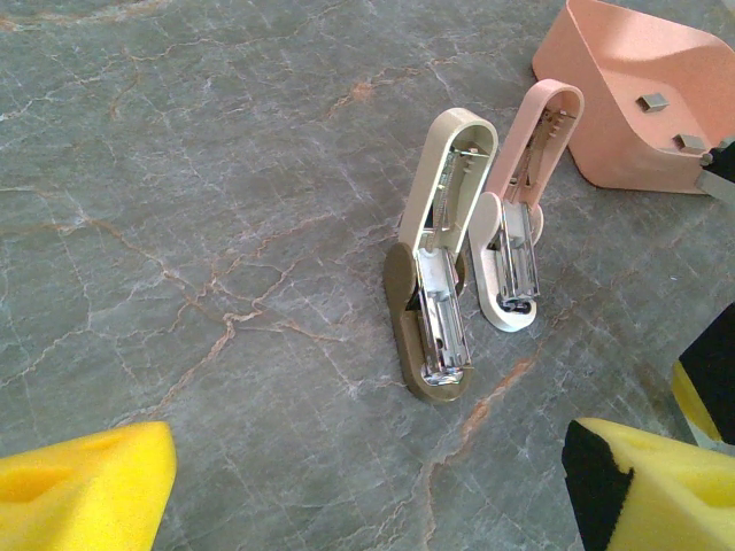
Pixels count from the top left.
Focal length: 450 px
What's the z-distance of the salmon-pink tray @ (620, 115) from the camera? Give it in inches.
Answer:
about 9.9in
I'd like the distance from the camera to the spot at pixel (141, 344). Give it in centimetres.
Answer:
about 15.5cm
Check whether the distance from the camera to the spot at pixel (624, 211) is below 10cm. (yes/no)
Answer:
no
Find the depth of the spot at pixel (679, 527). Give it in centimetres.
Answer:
about 6.0cm
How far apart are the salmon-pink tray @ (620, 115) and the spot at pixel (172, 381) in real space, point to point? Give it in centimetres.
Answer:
about 26.3cm
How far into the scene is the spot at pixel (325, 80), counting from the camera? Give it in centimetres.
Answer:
about 24.4cm
